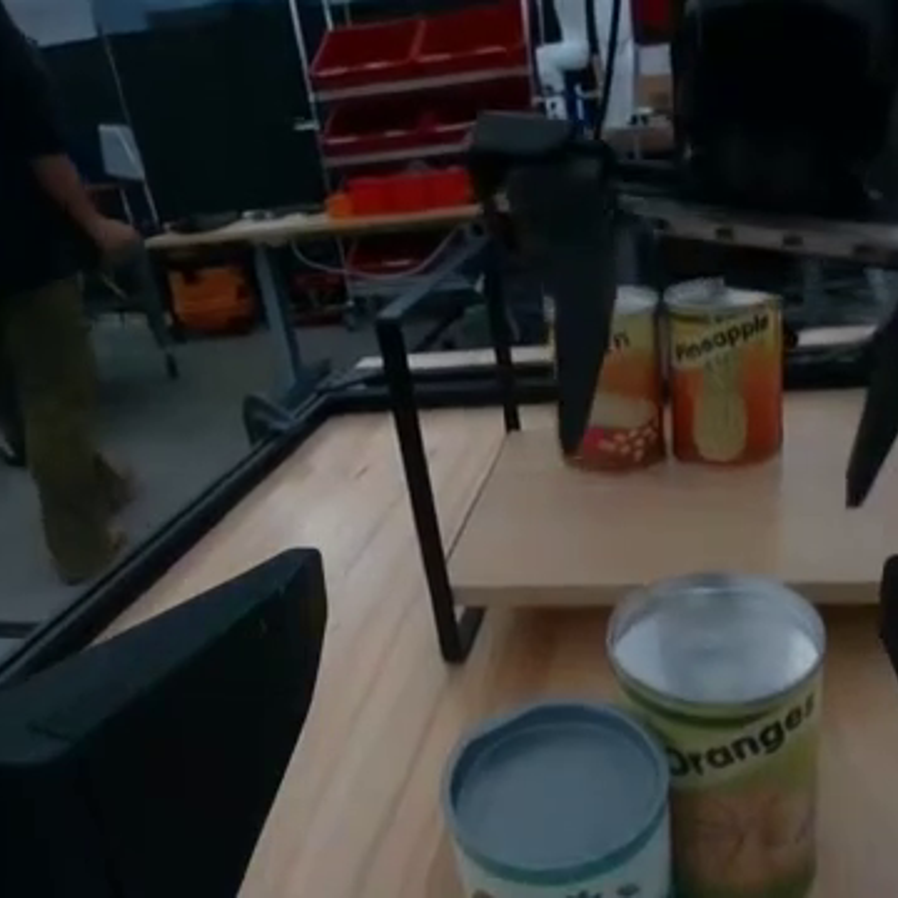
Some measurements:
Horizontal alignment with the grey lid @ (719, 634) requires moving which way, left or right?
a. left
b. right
b
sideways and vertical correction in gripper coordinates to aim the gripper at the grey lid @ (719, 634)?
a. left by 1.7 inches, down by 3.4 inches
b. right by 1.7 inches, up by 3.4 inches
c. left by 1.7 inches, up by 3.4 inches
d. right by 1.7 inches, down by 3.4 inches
d
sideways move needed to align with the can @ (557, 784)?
left by 0.3 inches
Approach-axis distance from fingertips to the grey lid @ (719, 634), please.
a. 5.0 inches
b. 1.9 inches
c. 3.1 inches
a
